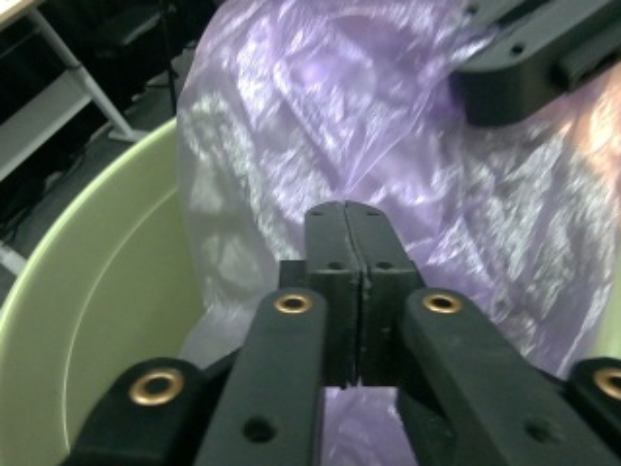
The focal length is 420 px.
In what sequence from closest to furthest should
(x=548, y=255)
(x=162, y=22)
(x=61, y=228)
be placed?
(x=548, y=255)
(x=61, y=228)
(x=162, y=22)

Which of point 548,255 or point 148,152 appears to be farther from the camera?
point 148,152

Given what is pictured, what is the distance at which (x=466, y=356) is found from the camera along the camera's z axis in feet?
0.197

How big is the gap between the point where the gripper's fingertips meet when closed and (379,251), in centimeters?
2.6

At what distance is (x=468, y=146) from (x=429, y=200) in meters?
0.018

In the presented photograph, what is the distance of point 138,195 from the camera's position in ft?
0.719

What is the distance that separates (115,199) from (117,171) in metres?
0.014

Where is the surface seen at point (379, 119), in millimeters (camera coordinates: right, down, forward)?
(18, -30, 112)

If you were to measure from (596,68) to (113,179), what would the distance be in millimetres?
200

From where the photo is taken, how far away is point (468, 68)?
0.099 meters

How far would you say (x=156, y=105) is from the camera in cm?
210.5

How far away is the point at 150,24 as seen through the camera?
167.5 centimetres

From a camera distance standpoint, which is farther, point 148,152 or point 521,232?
point 148,152

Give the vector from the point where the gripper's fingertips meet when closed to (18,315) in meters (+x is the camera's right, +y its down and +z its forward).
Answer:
(-0.126, 0.031, 0.054)

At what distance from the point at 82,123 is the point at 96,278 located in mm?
2142

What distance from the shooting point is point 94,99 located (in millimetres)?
1849

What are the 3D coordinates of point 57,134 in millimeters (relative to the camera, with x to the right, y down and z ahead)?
(-1173, -454, 1934)

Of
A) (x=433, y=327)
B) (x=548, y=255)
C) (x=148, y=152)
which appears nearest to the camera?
(x=433, y=327)

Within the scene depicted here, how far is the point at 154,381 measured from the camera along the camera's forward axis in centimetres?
5.9

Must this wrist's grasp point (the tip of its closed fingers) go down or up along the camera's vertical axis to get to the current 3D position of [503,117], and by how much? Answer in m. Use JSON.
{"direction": "up", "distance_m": 0.031}

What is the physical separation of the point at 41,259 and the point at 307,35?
0.147m

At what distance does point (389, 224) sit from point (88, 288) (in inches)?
6.42

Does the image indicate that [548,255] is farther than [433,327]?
Yes

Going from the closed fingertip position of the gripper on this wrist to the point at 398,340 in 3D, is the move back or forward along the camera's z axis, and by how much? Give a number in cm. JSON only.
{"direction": "back", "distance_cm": 3.1}

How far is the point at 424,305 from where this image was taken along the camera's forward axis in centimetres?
7.2

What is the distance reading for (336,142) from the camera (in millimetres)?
112

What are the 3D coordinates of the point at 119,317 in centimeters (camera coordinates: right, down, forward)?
(-9.5, 4.2, 20.9)
